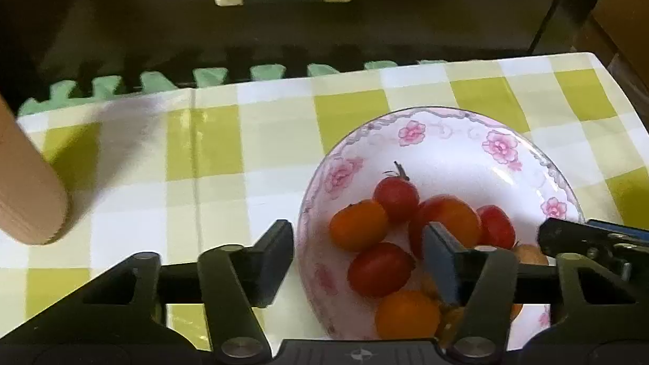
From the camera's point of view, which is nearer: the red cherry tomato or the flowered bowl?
the red cherry tomato

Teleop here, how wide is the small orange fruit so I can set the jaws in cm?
about 3.4 centimetres

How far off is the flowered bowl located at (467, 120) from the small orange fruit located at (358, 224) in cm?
about 11.0 centimetres

